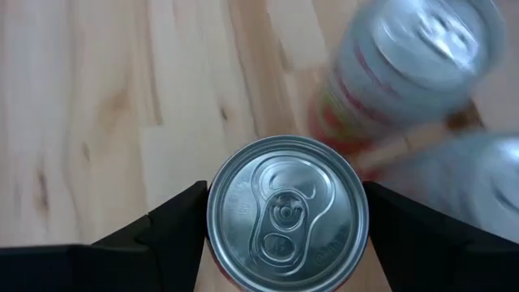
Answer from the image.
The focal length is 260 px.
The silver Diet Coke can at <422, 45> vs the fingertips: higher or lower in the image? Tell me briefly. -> In the image, the silver Diet Coke can at <422, 45> appears higher than the fingertips.
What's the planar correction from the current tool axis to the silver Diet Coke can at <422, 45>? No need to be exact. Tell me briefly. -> Move the gripper 6 cm right and 6 cm up.
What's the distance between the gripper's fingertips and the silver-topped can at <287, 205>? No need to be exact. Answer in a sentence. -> Measured at the fingertips, my distance to the silver-topped can at <287, 205> is 2 cm.
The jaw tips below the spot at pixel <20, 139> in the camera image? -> Yes.
